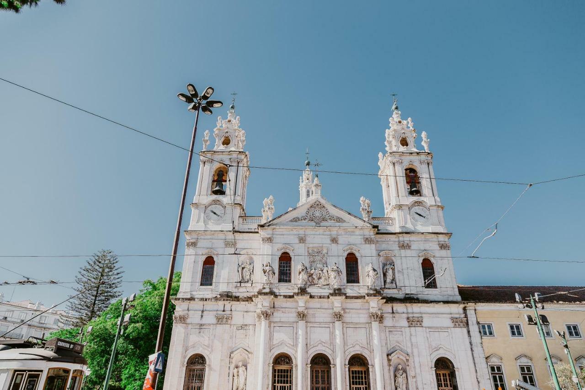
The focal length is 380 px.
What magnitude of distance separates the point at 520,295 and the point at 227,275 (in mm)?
20050

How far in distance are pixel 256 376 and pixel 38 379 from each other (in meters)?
11.8

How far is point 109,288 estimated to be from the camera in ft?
138

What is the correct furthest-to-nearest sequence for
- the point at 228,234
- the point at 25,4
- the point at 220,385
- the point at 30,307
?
the point at 30,307 → the point at 228,234 → the point at 220,385 → the point at 25,4

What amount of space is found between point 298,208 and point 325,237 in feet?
9.15

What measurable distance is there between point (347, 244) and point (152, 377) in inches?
690

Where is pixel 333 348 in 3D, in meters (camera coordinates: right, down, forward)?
(2.45, 9.20, 23.03)

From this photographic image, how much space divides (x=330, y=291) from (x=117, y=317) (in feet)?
56.1

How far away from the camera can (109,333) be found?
2780cm

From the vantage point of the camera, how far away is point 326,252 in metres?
25.9

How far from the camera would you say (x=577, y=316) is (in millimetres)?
23922

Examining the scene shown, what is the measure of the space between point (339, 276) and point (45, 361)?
52.7ft

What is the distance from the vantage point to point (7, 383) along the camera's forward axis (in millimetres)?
12961

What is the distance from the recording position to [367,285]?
24406 millimetres

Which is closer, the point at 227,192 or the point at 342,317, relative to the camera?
the point at 342,317

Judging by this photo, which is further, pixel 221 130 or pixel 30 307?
pixel 30 307

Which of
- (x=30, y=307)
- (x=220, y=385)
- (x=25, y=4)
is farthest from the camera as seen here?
(x=30, y=307)

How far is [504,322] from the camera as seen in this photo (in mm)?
24094

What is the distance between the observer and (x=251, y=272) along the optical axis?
25.6m

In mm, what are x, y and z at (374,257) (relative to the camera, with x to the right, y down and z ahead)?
(5478, 4128, 25531)

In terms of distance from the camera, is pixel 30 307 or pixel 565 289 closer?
pixel 565 289

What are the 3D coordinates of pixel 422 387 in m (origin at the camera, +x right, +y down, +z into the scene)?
(7.54, 11.22, 22.36)

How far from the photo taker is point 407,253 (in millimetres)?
26281
